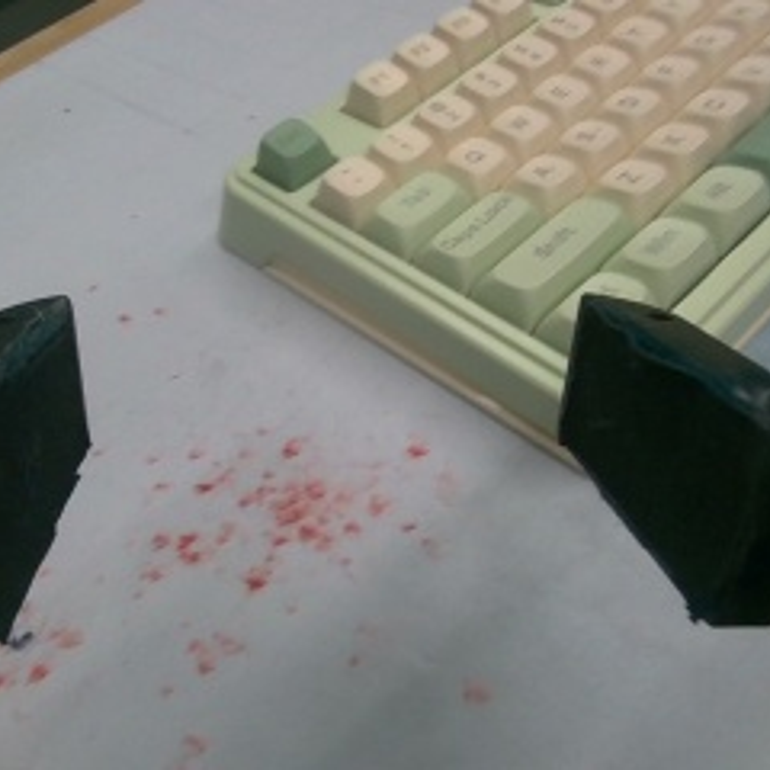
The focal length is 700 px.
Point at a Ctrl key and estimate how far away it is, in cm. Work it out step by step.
Pixel: (296, 155)
Endpoints: (270, 130), (308, 181)
Apparent size = √((308 - 270)² + (181 - 130)²) = 64 px
Physical size ≈ 2.0 cm
Depth = focal length · physical size / apparent size = 700 · 2.0 / 64 = 21.9 cm
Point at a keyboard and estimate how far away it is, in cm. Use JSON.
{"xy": [640, 152], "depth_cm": 18.2}
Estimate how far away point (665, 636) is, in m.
0.134
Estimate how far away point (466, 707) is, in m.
0.133
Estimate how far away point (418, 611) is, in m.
0.147
